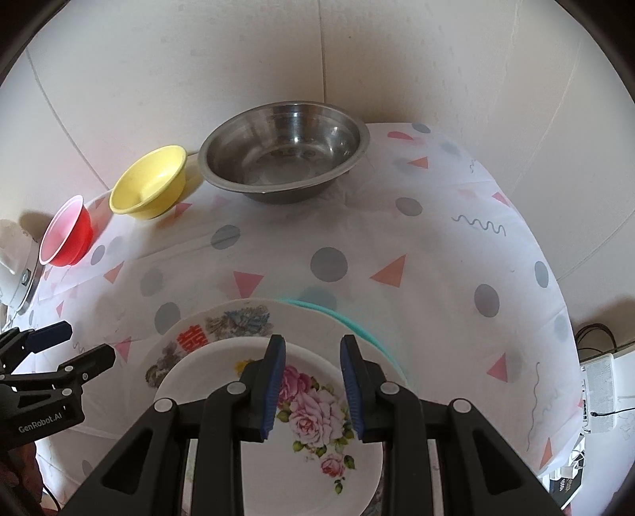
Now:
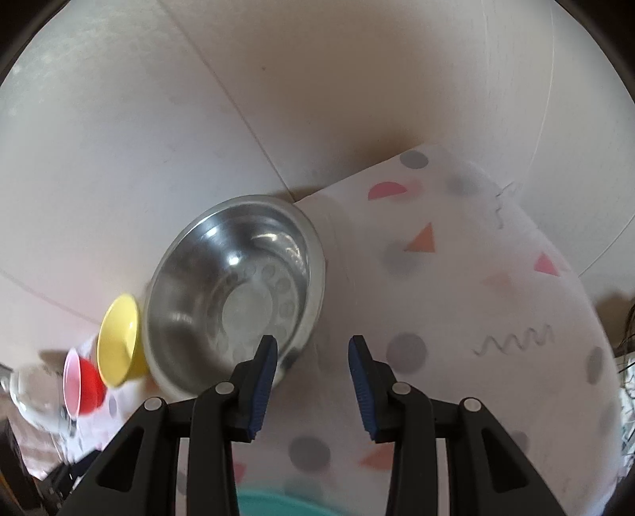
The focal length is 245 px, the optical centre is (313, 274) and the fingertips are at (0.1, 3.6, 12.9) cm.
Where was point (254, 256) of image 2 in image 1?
[303, 141]
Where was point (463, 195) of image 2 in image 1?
[449, 153]
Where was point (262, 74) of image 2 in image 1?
[347, 40]
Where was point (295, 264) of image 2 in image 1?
[333, 154]
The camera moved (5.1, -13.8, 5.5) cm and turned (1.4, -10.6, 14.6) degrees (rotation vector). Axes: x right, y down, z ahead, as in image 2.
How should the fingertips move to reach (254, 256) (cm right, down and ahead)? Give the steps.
In image 1: (303, 141)
Lens distortion: too large to triangulate
Depth by eye ≈ 21.7 cm
Right of the camera ≈ -5.4 cm
Down from the camera ≈ -1.6 cm
Offset = (right, down, depth) - fingertips = (-5.4, -1.6, 21.7) - (0.1, 3.6, 12.9) = (-5.5, -5.2, 8.8) cm
Would the fingertips close on that exact spot? no
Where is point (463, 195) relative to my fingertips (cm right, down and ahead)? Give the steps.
In image 1: (449, 153)
Lens distortion: too large to triangulate
Depth by eye ≈ 18.4 cm
Right of the camera ≈ 13.6 cm
Down from the camera ≈ -7.1 cm
Offset = (right, down, depth) - fingertips = (13.6, -7.1, 18.4) - (0.1, 3.6, 12.9) = (13.5, -10.7, 5.5) cm
Would the fingertips close on that exact spot? no
